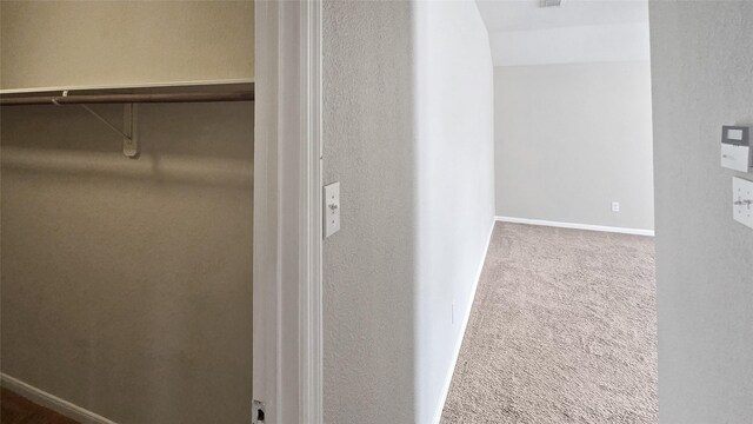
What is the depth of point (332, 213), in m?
0.785
